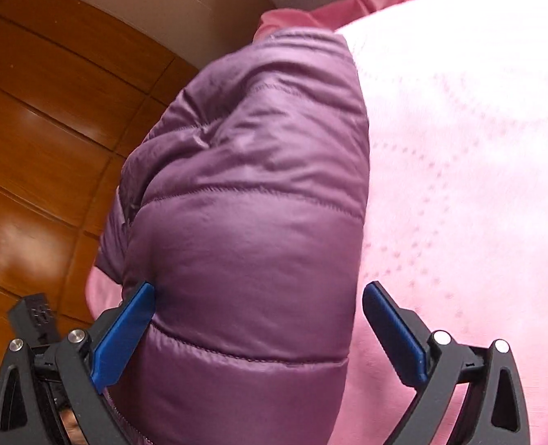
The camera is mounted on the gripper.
Could you estimate how far point 253,349 is from the camera?
A: 139 millimetres B: 54 millimetres C: 87 millimetres D: 34 millimetres
Answer: C
Quick one: depth of point 89,153?
A: 494 millimetres B: 2109 millimetres C: 1021 millimetres
Answer: C
Estimate the camera's range to point 105,68.
A: 2432 millimetres B: 1044 millimetres C: 1593 millimetres D: 3712 millimetres
Answer: B
Determine the distance from point 447,275 to point 105,68.
A: 437 millimetres B: 1737 millimetres C: 3466 millimetres D: 871 millimetres
Answer: B
Give the depth of point 447,275 relative to the camera.
A: 963 millimetres B: 213 millimetres C: 453 millimetres D: 100 millimetres
Answer: D
For this image, determine the depth of point 382,41.
A: 105 millimetres B: 342 millimetres C: 190 millimetres D: 58 millimetres
Answer: C
Estimate the camera's range to point 307,6.
A: 632 millimetres B: 161 millimetres C: 319 millimetres D: 81 millimetres
Answer: A
